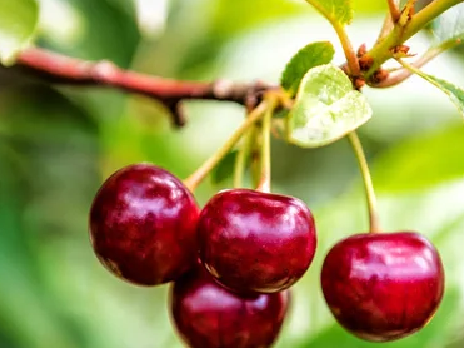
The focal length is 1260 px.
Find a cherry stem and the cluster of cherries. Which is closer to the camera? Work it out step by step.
Cherry stem: pixel (365, 180), depth ≈ 22.6 cm
Cluster of cherries: pixel (254, 264), depth ≈ 20.1 cm
Comparison: 20.1 < 22.6
Closer to the camera: cluster of cherries
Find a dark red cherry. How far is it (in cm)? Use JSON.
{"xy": [383, 284], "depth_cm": 21.0}
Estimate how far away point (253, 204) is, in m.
0.202
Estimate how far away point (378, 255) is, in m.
0.213
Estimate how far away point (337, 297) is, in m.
0.214
